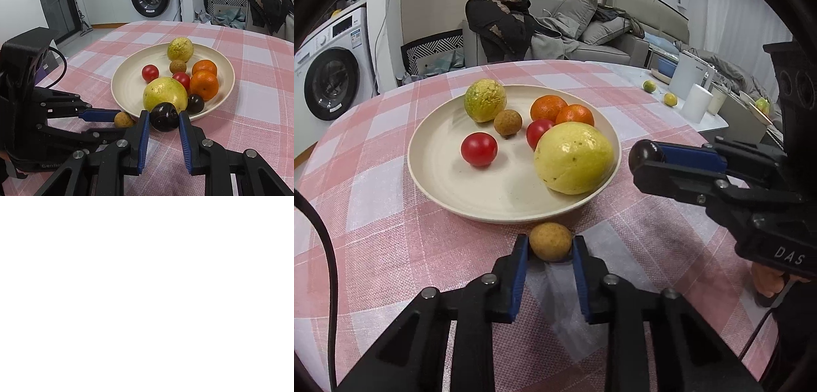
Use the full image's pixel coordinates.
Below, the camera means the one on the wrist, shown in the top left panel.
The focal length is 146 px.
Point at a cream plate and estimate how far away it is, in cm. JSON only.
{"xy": [123, 87], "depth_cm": 24.6}
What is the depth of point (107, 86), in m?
0.270
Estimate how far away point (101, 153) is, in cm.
7.2
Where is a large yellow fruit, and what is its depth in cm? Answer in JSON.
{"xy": [165, 94], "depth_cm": 16.1}
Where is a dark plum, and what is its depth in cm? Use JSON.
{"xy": [195, 103], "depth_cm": 18.1}
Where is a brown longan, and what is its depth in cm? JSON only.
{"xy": [123, 119], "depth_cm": 17.6}
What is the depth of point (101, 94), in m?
0.254
